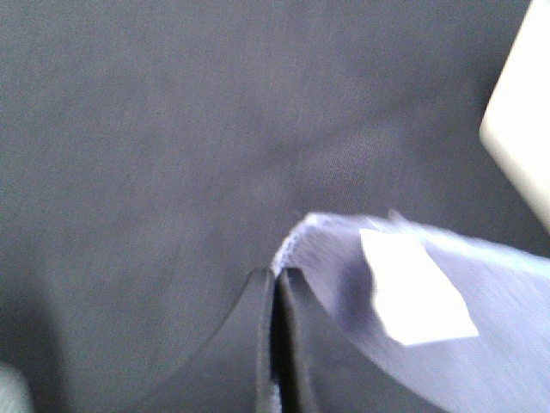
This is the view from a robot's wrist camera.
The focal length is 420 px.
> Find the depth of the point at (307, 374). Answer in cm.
6.9
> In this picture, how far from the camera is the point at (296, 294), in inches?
3.9
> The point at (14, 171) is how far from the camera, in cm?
39.0
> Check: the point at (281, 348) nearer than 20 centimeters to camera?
yes
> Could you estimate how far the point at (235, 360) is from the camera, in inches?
2.9
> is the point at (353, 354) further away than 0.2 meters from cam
no
